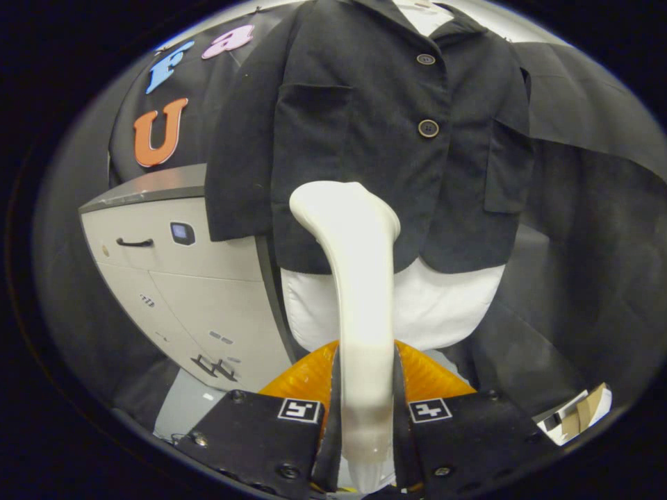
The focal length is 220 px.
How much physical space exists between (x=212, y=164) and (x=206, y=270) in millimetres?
186

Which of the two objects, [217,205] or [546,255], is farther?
[546,255]

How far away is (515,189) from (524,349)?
3.063 feet

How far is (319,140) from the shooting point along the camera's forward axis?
196mm

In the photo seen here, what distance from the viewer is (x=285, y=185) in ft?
0.69

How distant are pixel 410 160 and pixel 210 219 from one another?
0.768ft

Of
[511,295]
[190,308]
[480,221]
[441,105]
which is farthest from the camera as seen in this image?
[511,295]

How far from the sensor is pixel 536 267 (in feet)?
1.96

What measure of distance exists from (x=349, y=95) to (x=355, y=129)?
48mm

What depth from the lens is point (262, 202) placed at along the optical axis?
0.23m

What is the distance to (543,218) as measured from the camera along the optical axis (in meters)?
0.55

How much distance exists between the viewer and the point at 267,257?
0.962 feet

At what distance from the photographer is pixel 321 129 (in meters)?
0.19

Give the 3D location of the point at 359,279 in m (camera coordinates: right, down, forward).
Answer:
(0.014, 0.019, 0.125)

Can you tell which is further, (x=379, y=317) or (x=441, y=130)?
(x=441, y=130)

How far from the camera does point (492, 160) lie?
0.20 meters

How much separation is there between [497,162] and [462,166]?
5.7 cm

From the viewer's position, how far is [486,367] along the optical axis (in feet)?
2.70

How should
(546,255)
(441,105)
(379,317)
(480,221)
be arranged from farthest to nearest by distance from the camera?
(546,255), (480,221), (441,105), (379,317)

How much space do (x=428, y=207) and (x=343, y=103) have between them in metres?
0.16

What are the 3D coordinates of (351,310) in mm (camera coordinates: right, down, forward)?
(9, 38, 120)

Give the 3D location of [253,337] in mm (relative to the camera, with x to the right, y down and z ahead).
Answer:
(-167, 194, 394)
